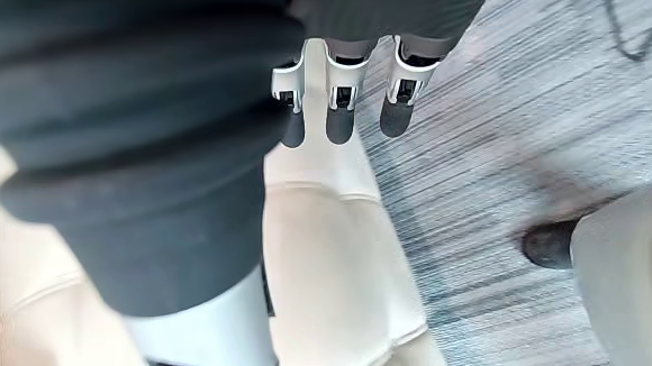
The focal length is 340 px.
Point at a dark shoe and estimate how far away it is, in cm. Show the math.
Pixel: (546, 244)
Opposite edges: (543, 267), (551, 222)
Size in pixels = √((551 − 543)² + (267 − 222)²) = 46 px
True size ≈ 6.7 cm
Depth = focal length × true size ÷ size in pixels = 340 × 6.7 ÷ 46 = 49.5 cm
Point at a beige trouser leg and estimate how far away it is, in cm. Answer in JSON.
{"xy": [636, 299], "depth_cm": 23.3}
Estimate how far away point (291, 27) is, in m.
0.061
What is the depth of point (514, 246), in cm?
51.8
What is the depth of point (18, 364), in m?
0.396
